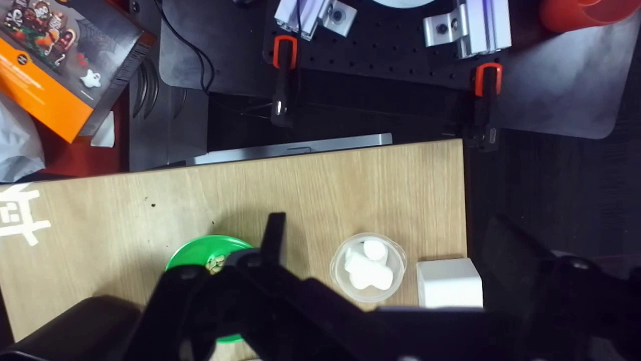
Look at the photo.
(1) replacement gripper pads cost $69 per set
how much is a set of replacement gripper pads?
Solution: A set costs $69.
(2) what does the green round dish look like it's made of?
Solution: plastic, by the look of it
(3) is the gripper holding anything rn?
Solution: No, it doesn't appear to be holding anything.
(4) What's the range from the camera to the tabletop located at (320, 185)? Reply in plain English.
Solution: The tabletop located at (320, 185) appears at a camera distance of 0.537 m.
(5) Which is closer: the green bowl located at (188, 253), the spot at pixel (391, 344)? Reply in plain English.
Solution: In the comparison between the green bowl located at (188, 253) and the spot at pixel (391, 344), the closer to the camera is the spot at pixel (391, 344).
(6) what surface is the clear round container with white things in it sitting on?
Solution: a light wood-look tabletop
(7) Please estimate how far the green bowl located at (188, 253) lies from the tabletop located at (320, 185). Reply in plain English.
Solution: Going straight from the green bowl located at (188, 253) to the tabletop located at (320, 185) covers 0.213 m.
